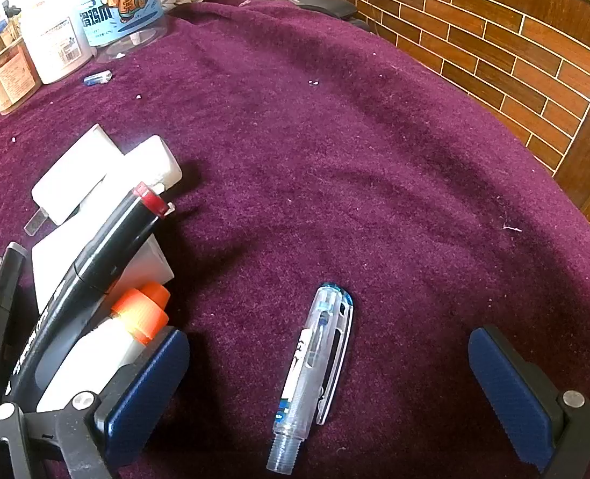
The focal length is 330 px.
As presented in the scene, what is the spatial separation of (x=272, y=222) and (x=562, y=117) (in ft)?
2.39

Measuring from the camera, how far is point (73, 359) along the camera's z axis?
9.5 centimetres

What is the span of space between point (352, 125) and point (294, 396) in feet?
0.48

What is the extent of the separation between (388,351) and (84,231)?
0.427 feet

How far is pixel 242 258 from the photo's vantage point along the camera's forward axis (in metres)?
0.14

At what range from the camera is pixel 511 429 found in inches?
2.58

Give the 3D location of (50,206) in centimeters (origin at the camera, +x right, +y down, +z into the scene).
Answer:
(-12.1, -1.5, 13.0)

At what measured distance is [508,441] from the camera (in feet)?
0.27

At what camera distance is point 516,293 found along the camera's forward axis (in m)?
0.11

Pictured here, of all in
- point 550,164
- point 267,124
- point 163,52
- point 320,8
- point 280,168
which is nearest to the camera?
point 280,168

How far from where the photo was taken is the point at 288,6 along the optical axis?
282mm

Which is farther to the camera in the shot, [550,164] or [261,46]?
[550,164]

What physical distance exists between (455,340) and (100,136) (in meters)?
0.19

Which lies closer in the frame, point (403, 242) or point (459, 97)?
point (403, 242)

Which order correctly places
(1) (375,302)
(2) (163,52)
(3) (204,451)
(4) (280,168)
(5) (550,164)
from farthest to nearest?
(5) (550,164) > (2) (163,52) > (4) (280,168) > (1) (375,302) > (3) (204,451)

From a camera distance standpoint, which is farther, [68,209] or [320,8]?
[320,8]

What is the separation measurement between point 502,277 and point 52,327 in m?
0.17

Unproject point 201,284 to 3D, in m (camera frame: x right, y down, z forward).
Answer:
(-0.039, 0.019, 0.133)

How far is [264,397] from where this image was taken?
10.6cm

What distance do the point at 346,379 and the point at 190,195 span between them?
0.378 ft

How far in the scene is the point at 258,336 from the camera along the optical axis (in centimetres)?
11.9

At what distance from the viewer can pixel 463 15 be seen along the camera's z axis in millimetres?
580

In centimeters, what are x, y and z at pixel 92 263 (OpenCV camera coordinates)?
(-6.7, 0.8, 9.5)
